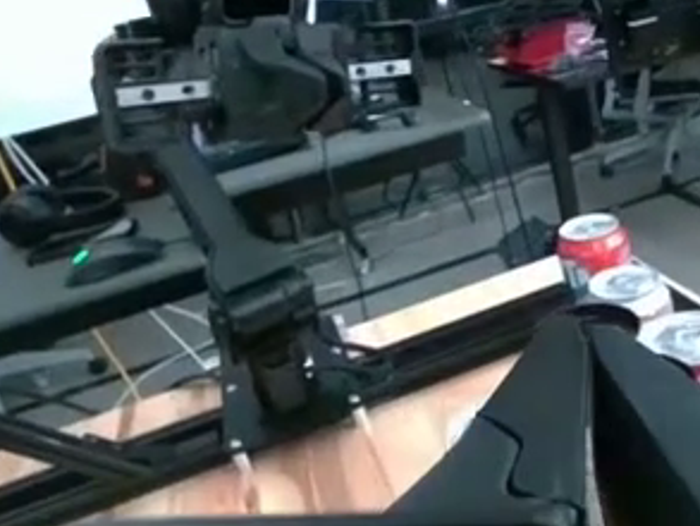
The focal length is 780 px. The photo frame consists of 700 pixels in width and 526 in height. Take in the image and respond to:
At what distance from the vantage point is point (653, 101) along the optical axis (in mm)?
3494

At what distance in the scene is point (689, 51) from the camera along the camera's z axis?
2.226 metres

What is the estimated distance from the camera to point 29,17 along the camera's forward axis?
3.074m

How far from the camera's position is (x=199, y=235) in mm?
738

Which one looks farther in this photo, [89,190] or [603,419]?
[89,190]

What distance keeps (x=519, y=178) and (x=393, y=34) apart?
11.245 feet

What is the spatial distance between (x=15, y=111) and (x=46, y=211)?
193.0 centimetres

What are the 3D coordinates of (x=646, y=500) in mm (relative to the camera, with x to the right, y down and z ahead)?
(28, 23, 72)

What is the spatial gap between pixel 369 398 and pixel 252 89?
0.390 meters

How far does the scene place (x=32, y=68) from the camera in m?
3.121

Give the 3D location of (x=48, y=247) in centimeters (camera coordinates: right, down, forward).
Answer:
(-46.9, -2.9, 138.5)

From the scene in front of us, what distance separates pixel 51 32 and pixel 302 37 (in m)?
2.924

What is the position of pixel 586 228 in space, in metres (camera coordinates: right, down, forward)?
(0.212, -0.031, 0.672)

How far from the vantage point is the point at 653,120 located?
3509mm

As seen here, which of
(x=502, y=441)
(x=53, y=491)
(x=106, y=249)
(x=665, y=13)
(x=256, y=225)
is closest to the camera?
(x=502, y=441)

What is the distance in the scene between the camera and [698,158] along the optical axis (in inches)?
136.03

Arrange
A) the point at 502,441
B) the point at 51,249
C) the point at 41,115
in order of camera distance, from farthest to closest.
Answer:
1. the point at 41,115
2. the point at 51,249
3. the point at 502,441

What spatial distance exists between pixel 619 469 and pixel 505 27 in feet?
9.653

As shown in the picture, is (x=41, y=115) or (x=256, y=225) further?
(x=41, y=115)

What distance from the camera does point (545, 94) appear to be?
8.468ft

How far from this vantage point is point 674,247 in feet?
9.049

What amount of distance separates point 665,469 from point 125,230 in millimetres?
1313

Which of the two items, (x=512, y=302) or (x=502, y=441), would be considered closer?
(x=502, y=441)
